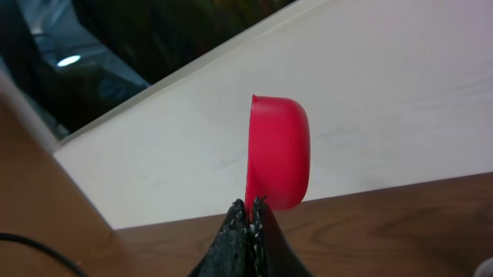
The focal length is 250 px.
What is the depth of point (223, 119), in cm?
54.5
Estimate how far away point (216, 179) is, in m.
0.631
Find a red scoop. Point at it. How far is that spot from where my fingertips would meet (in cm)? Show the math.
Where the fingertips would meet: pixel (243, 229), depth ≈ 9.5 cm
Red scoop: pixel (278, 173), depth ≈ 10.4 cm
Ahead = object depth - fingertip depth = 10.4 - 9.5 = 0.9 cm
Right of the fingertips ≈ 1.4 cm
Down from the fingertips ≈ -2.0 cm
Straight-line distance = √(ahead² + right² + down²) = √(0.9² + 1.4² + (-2.0)²) = 2.6 cm
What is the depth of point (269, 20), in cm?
44.4
